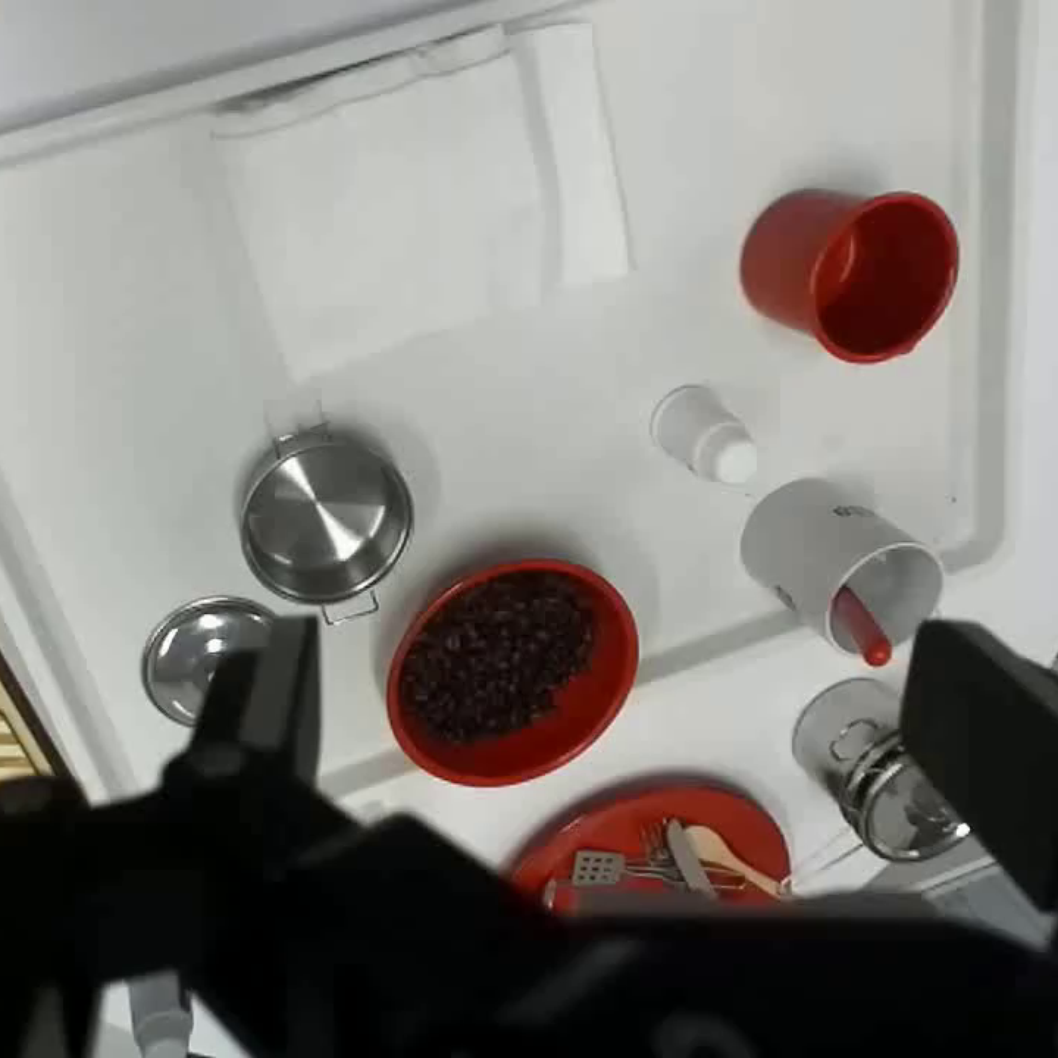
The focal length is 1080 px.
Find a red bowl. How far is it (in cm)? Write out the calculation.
Position in the image: (498, 761)
Edge pixels: (419, 765), (605, 579)
Apparent size = √((605 - 419)² + (765 - 579)²) = 263 px
True size ≈ 16.3 cm
Depth = focal length · true size / apparent size = 1080 · 16.3 / 263 = 66.9 cm
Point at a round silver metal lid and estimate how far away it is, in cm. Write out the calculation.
Position in the image: (218, 626)
Edge pixels: (151, 700), (242, 600)
Apparent size = √((242 - 151)² + (700 - 600)²) = 135 px
True size ≈ 8.3 cm
Depth = focal length · true size / apparent size = 1080 · 8.3 / 135 = 66.4 cm
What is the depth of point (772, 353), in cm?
67.0
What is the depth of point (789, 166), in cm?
61.8
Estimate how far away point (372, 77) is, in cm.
53.8
